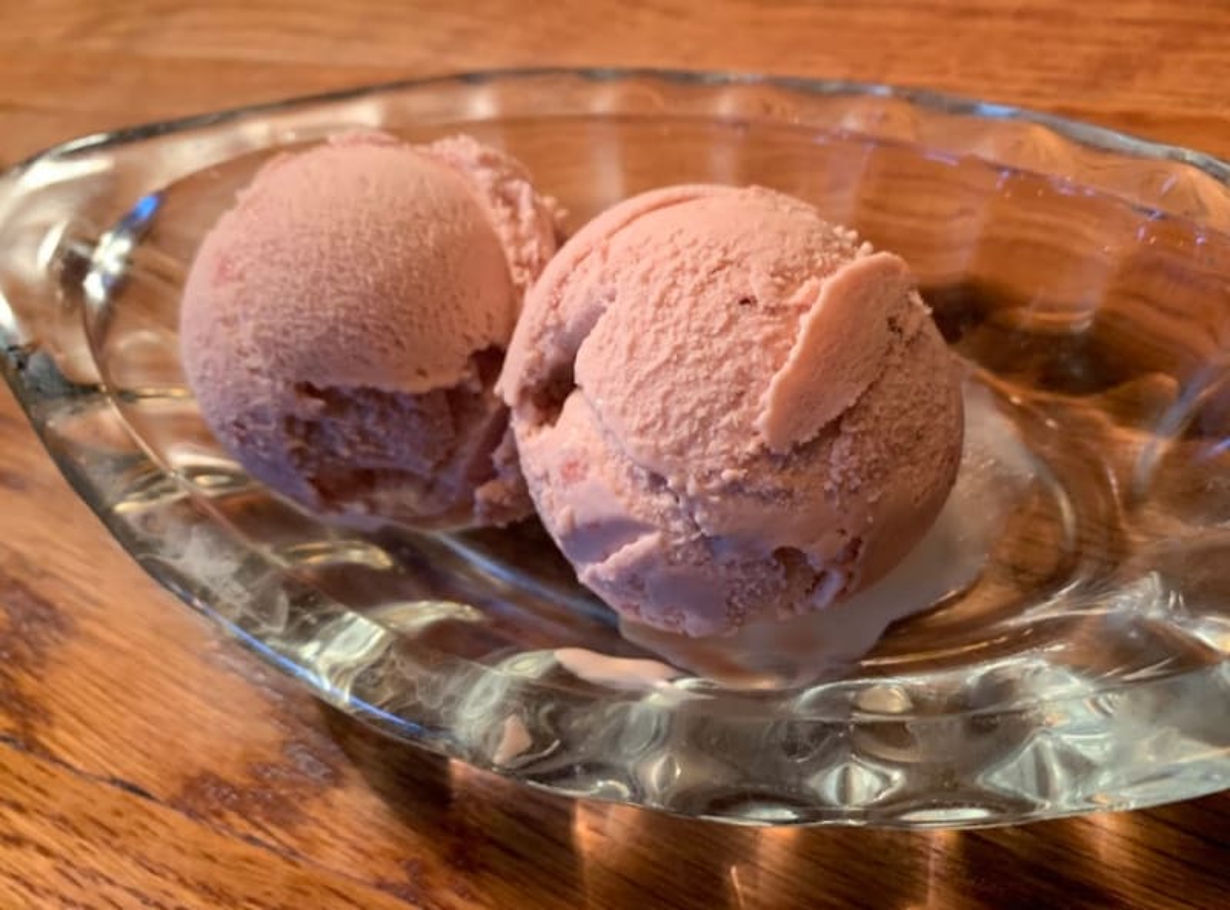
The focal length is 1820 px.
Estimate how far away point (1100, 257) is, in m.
0.256
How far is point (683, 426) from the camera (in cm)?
21.6
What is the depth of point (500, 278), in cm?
24.5
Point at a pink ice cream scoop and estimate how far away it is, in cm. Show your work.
Position in the image: (729, 408)
Edge pixels: (535, 288), (923, 528)
Apparent size = √((923 - 535)² + (528 - 288)²) = 456 px
Real size ≈ 5.5 cm
Depth = focal length × real size / apparent size = 1820 × 5.5 / 456 = 22.0 cm
